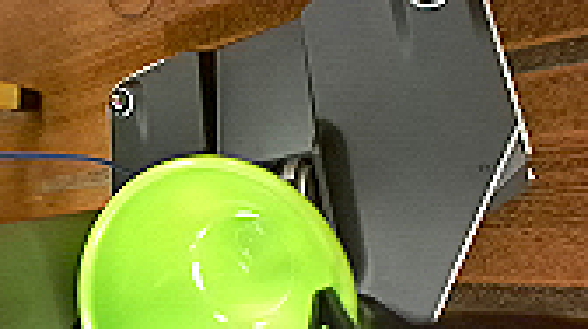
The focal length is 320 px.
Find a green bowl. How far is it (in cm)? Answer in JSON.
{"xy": [211, 250], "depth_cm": 16.1}
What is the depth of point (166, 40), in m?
0.88
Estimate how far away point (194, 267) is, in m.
0.16
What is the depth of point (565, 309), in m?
0.57
